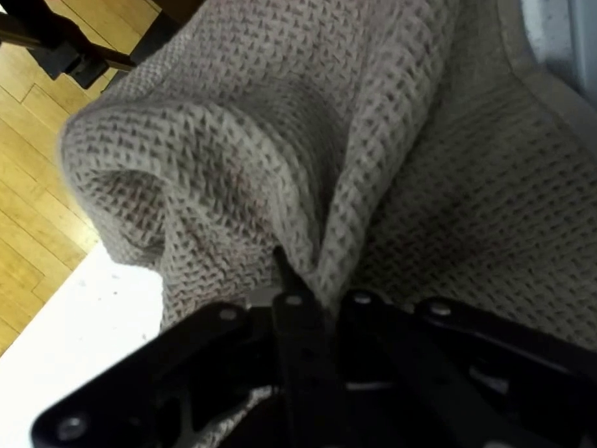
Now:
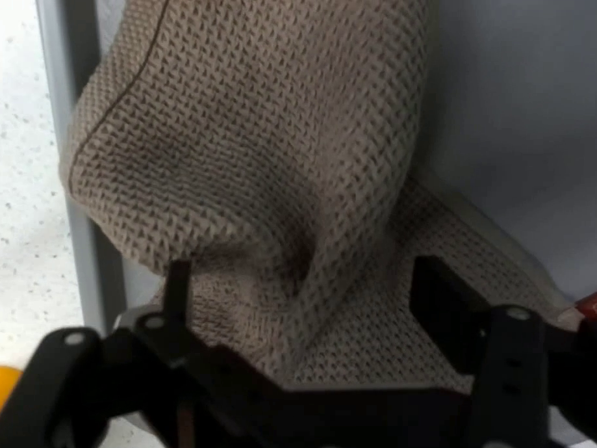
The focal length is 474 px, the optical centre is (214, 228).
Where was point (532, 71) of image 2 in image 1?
out of view
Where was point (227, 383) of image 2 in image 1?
on the gripper
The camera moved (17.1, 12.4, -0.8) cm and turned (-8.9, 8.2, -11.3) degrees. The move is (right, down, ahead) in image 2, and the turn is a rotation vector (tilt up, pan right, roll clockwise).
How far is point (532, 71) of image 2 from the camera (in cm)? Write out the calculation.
Match in image 1: out of view, so can't triangulate
Depth ≈ 20.7 cm
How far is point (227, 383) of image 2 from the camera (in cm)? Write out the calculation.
Match in image 1: it moves with the camera, so can't triangulate
Depth ≈ 8.8 cm
